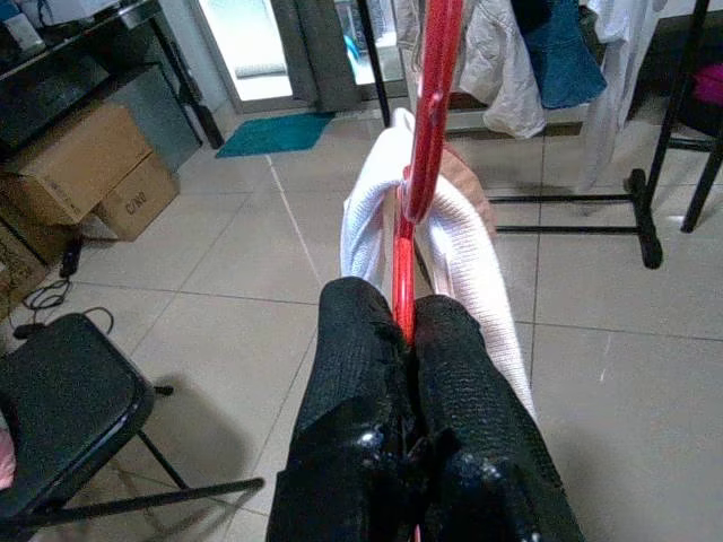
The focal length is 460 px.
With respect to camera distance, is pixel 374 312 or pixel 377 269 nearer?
pixel 374 312

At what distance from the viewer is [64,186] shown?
145.4cm

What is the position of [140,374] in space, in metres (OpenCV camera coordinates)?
(-0.386, 0.194, 0.801)

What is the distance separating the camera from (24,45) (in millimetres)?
1396

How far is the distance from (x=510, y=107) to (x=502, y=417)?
961mm

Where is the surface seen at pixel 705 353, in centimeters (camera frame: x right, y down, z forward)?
(65.6, 17.0, 86.0)

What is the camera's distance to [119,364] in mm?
796

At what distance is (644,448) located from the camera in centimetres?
78.2

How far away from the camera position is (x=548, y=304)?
1008 millimetres

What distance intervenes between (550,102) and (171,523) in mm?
1092

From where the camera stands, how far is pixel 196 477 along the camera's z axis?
3.095 feet

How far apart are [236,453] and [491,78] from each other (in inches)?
36.53

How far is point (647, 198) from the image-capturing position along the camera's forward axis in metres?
1.081

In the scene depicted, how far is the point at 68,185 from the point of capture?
1461 millimetres

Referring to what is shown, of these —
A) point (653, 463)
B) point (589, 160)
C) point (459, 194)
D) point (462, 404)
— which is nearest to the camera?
point (462, 404)

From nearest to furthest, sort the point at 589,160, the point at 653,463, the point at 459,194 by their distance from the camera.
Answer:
the point at 459,194 → the point at 653,463 → the point at 589,160

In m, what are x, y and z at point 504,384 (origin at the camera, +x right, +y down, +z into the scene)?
(0.021, 0.018, 0.066)

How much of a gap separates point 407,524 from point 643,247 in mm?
1174

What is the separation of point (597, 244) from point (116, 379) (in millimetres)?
1056

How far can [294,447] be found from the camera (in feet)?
0.206

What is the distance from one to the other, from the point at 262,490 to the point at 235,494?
0.059 metres

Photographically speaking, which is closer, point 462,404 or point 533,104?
point 462,404

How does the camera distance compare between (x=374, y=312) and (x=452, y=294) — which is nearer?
(x=374, y=312)
